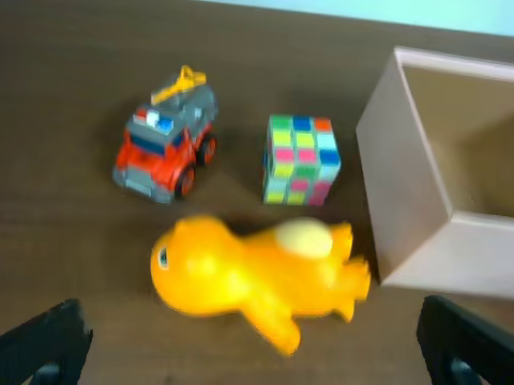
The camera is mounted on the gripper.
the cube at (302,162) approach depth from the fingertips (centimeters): 19.2
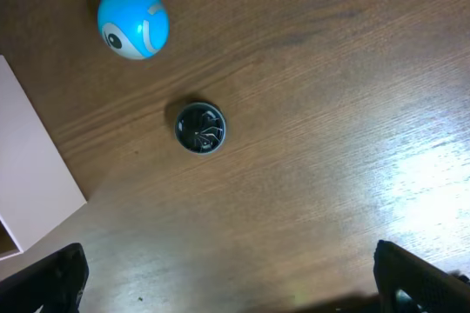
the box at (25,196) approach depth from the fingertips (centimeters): 15.3
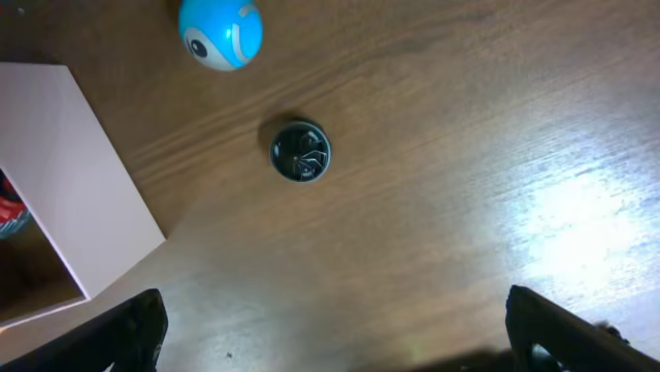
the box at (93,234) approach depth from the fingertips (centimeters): 15.3
